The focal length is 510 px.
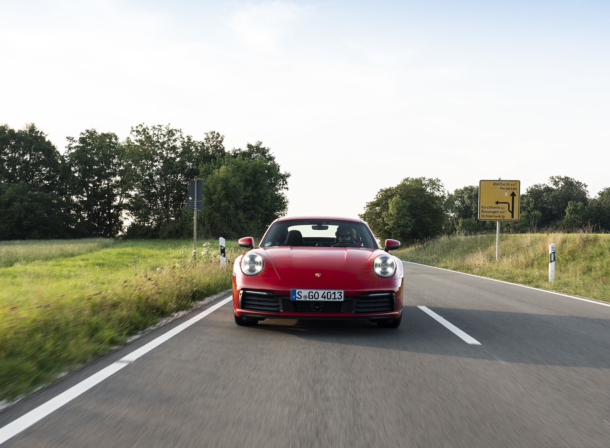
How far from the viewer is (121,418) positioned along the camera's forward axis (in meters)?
3.14

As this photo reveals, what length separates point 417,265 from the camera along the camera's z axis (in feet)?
77.8

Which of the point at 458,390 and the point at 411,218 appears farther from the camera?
the point at 411,218

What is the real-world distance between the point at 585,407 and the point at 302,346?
2.61m

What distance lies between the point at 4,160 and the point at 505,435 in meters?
61.8

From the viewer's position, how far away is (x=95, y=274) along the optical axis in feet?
44.0

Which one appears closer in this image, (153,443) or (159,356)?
(153,443)

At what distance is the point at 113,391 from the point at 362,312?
2.84 metres

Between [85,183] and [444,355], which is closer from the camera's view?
[444,355]

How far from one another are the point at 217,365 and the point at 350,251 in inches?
101

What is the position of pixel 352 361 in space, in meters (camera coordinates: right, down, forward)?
(0.43, 1.24, 4.63)

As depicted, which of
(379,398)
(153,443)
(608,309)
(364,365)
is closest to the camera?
(153,443)

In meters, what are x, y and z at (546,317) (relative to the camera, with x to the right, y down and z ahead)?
(3.49, 1.36, 7.45)

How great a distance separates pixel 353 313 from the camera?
18.5 feet

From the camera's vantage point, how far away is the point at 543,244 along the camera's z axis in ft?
71.9

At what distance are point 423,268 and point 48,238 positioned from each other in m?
44.5

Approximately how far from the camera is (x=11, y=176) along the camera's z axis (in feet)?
178

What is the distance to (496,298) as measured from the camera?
31.7 ft

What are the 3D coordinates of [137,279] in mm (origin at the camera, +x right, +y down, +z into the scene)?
(-2885, 957, 8875)

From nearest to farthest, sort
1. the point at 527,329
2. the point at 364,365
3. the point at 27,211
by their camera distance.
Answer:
the point at 364,365 < the point at 527,329 < the point at 27,211

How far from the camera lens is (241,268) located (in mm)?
6039

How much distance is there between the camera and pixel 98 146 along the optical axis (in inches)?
2314

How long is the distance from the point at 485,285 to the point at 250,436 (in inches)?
426
